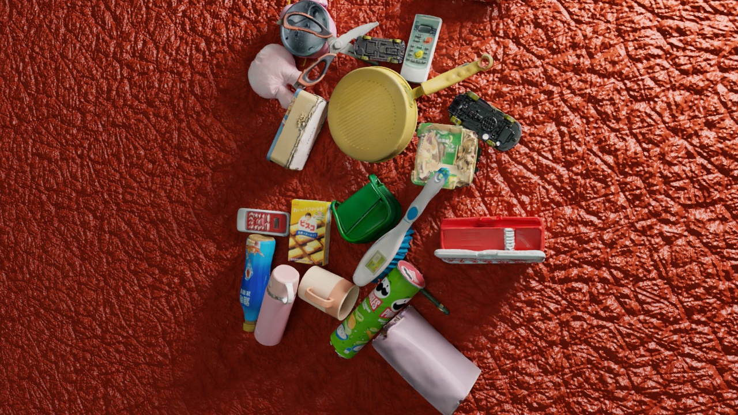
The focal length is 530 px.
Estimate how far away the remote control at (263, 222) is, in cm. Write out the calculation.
Edge pixels: (237, 219), (289, 224)
Physical size across the view ≈ 12.0 cm
Apparent size = √((289 - 237)² + (224 - 219)²) = 52 px
Distance from the camera = focal length × physical size / apparent size = 530 × 12.0 / 52 = 122.3 cm
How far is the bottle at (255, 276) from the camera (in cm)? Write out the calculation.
Edge pixels: (262, 235), (246, 331)
Physical size across the view ≈ 22.3 cm
Apparent size = √((262 - 246)² + (331 - 235)²) = 97 px
Distance from the camera = focal length × physical size / apparent size = 530 × 22.3 / 97 = 121.8 cm
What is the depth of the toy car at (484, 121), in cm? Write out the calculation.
Edge pixels: (452, 100), (518, 142)
Physical size across the view ≈ 15.0 cm
Apparent size = √((518 - 452)² + (142 - 100)²) = 78 px
Distance from the camera = focal length × physical size / apparent size = 530 × 15.0 / 78 = 101.9 cm
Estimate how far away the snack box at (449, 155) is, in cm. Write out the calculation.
Edge pixels: (415, 156), (478, 155)
Physical size across the view ≈ 12.1 cm
Apparent size = √((478 - 415)² + (156 - 155)²) = 63 px
Distance from the camera = focal length × physical size / apparent size = 530 × 12.1 / 63 = 101.8 cm
